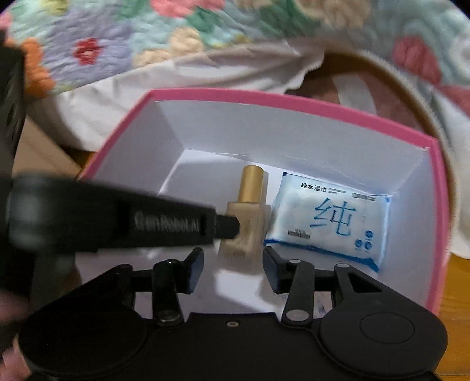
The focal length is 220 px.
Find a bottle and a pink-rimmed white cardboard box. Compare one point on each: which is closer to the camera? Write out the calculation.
Bottle: at (246, 220), depth ≈ 19.3 cm
Pink-rimmed white cardboard box: at (294, 103), depth ≈ 15.5 cm
Compare the depths: 15.5 < 19.3
Closer to the camera: pink-rimmed white cardboard box
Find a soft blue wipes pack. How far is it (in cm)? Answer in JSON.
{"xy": [329, 218], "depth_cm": 19.2}
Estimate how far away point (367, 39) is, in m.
0.110
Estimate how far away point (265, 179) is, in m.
0.243
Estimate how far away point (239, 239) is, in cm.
18.8
